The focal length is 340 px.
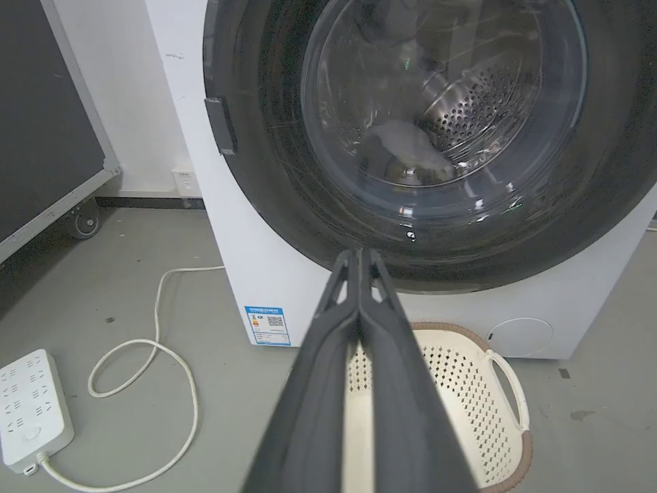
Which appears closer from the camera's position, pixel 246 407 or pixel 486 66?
pixel 486 66

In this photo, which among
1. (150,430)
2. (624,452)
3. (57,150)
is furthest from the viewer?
(57,150)

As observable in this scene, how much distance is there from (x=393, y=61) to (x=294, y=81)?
0.116 m

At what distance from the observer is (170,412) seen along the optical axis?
62.2cm

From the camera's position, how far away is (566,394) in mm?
558

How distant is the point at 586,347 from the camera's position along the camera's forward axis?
24.53 inches

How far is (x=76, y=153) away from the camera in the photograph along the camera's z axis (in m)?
0.989

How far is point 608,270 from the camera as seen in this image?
0.441 m

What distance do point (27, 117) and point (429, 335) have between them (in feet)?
3.465

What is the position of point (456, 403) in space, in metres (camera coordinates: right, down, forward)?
(0.217, 0.269, 0.551)

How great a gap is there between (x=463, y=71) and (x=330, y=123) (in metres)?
0.170

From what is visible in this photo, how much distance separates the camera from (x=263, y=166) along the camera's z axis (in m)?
0.405

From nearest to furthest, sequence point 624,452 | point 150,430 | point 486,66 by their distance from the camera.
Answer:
point 486,66 → point 624,452 → point 150,430

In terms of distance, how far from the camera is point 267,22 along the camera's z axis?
1.059ft

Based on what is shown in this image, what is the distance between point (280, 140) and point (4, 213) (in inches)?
31.64

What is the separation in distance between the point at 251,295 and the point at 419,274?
29.3cm

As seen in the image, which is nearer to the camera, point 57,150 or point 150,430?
point 150,430

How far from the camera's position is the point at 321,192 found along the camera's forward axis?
433 millimetres

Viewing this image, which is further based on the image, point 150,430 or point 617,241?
point 150,430

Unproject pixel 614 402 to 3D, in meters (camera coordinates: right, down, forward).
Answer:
(0.508, 0.280, 0.532)

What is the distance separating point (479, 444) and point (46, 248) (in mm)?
1294

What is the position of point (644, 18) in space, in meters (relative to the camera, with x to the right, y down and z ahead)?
(0.279, -0.204, 0.248)

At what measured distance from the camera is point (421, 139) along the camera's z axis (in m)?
0.424
